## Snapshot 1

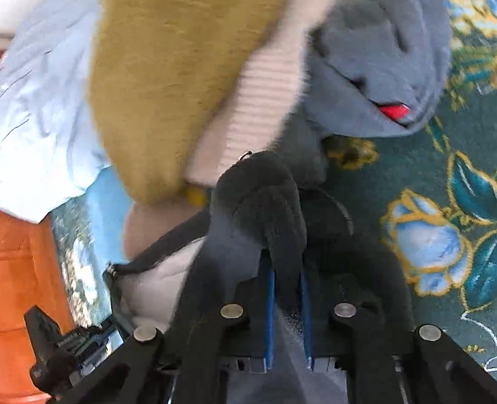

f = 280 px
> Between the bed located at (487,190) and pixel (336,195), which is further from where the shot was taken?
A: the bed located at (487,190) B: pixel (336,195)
B
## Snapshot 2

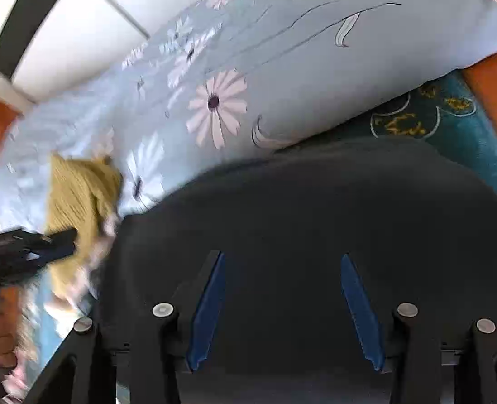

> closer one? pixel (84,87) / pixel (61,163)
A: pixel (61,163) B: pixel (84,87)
A
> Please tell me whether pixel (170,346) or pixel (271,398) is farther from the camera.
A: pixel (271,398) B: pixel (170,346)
A
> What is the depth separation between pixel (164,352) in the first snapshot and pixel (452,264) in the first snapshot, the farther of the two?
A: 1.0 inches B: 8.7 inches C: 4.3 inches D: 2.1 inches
C
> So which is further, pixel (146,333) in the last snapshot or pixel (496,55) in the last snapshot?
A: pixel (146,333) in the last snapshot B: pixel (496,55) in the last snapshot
B
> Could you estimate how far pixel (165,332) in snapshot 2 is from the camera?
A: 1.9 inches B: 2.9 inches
B
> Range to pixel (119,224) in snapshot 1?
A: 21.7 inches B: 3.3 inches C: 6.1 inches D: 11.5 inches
A
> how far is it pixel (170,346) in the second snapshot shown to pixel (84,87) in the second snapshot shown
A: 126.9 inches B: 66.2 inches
B
